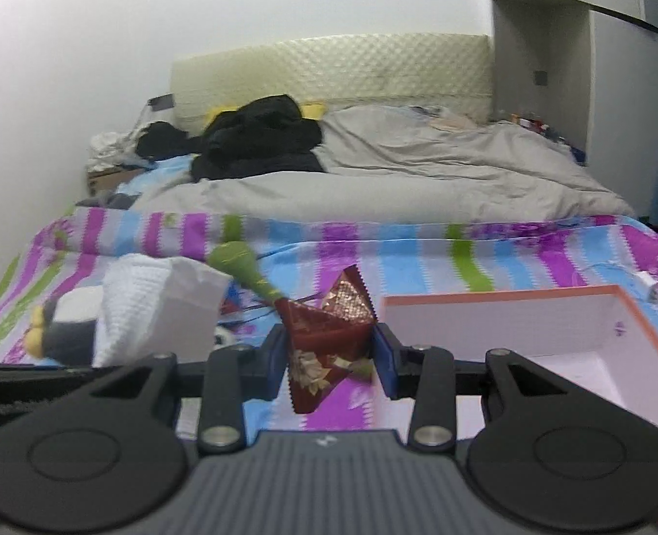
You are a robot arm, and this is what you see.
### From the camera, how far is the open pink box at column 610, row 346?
39 cm

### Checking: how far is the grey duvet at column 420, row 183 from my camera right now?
81 cm

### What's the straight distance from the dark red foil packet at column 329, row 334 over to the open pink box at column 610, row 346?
48 cm

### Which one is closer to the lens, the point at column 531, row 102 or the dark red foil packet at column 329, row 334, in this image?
The dark red foil packet at column 329, row 334

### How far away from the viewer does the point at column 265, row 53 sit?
177 cm

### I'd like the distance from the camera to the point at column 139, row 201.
93 cm

